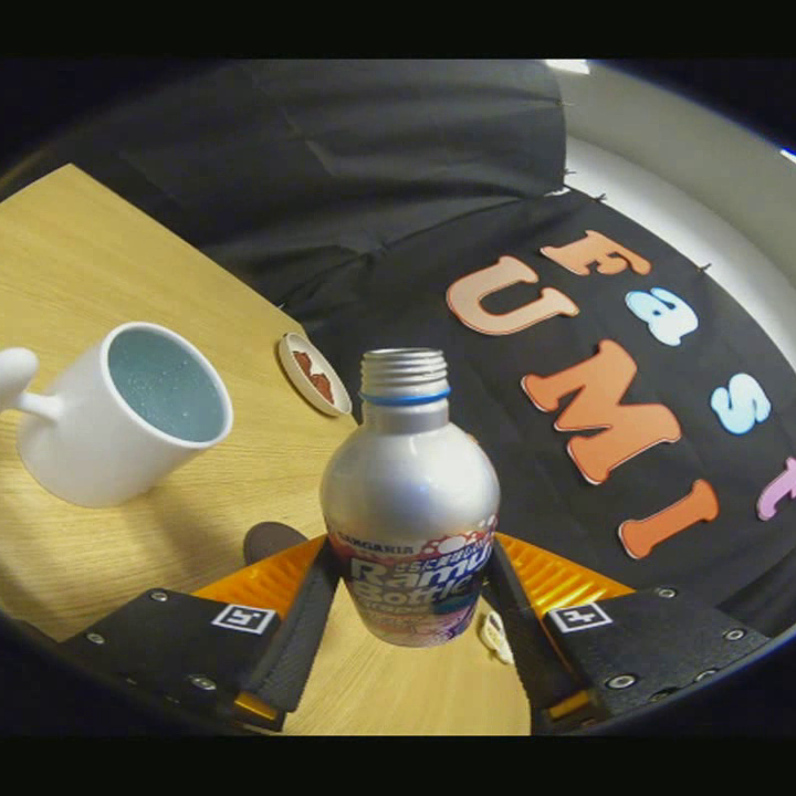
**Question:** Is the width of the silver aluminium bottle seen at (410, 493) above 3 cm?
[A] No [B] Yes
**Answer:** B

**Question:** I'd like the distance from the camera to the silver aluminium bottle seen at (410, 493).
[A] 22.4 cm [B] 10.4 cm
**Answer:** B

